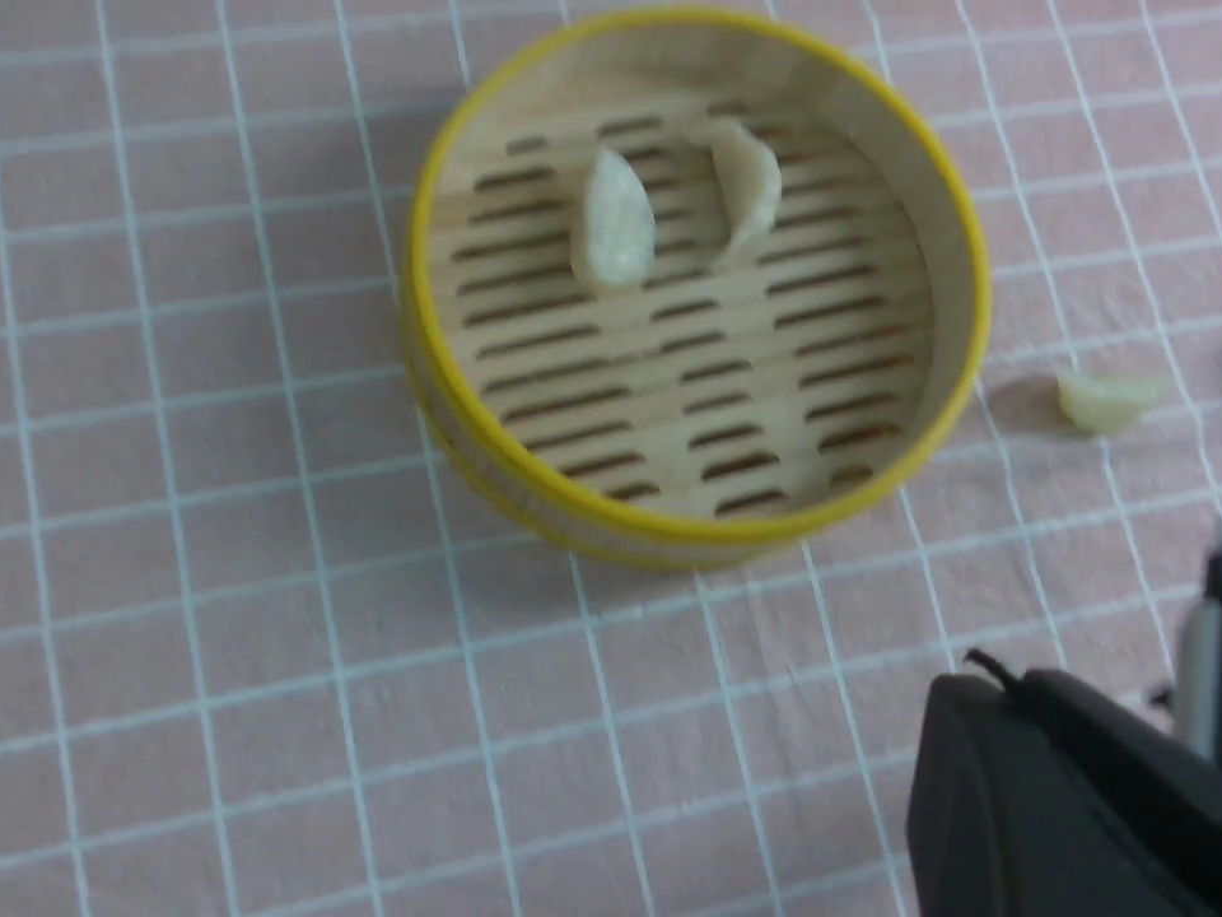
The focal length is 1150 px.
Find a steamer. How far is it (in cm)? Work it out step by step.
Location: (973, 292)
Opposite edges: (401, 287), (989, 287)
Apparent size = 989 - 401 = 588 px
Real size ≈ 22.2 cm
Distance = focal length * real size / apparent size = 1150 * 22.2 / 588 = 43.4 cm
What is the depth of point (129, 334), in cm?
44.8
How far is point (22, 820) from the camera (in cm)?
39.6
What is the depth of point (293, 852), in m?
0.409
